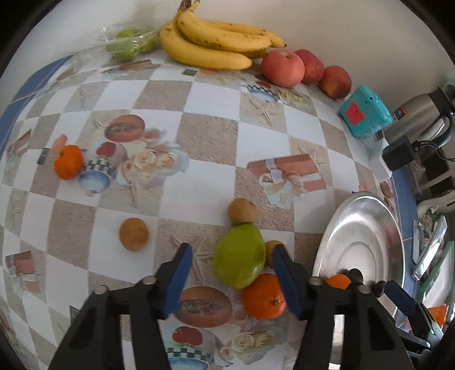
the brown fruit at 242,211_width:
1.0 inches
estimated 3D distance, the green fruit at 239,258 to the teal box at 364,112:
12.6 inches
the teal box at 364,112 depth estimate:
8.4 inches
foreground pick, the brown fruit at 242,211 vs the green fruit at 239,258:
The green fruit
